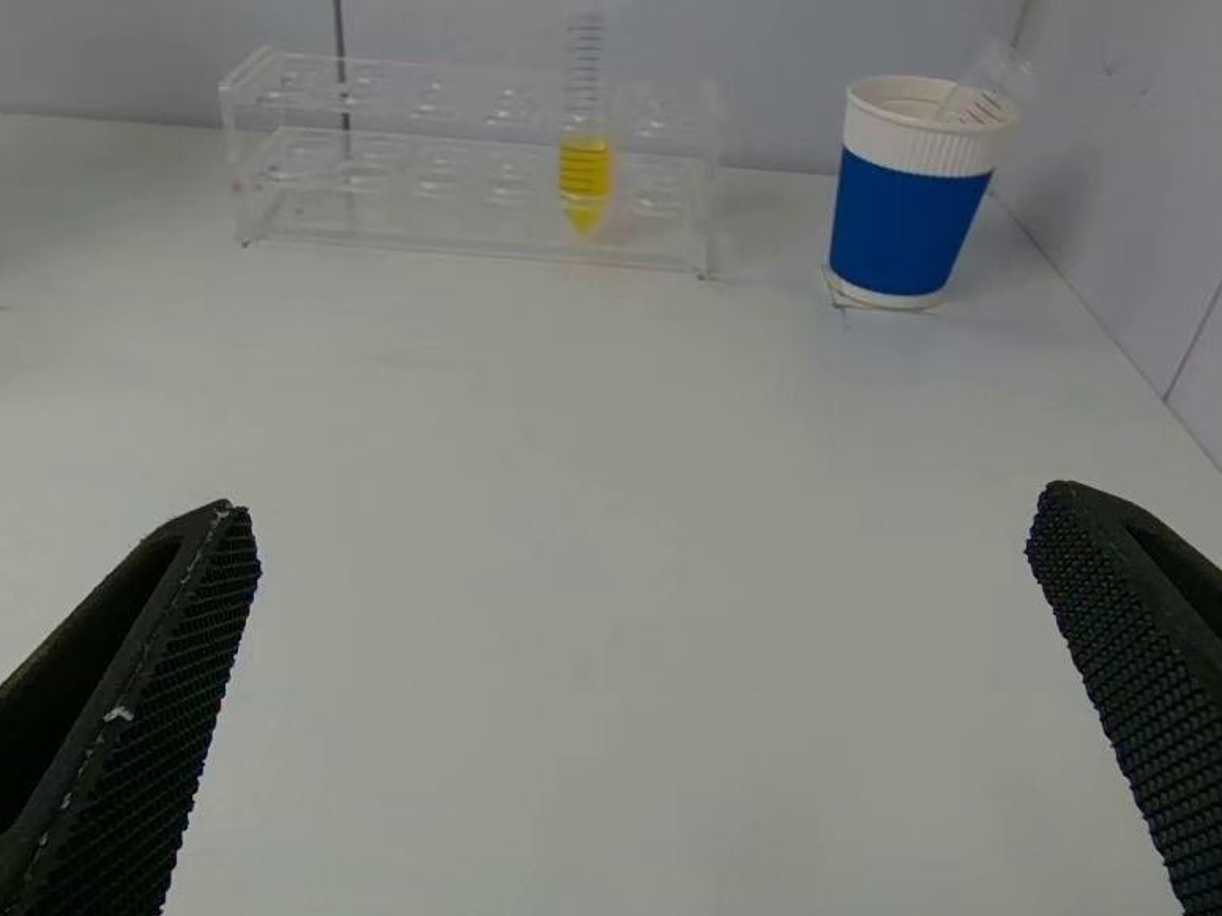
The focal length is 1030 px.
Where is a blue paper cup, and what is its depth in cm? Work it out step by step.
Pixel: (916, 169)
Opposite edges: (908, 308), (936, 79)
Span in the image = √((936 − 908)² + (308 − 79)²) = 231 px
Physical span ≈ 11.0 cm
Depth = focal length × physical span ÷ span in the image = 1030 × 11.0 ÷ 231 = 49.0 cm
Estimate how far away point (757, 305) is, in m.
0.493
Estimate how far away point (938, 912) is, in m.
0.241
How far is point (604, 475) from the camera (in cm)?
37.4
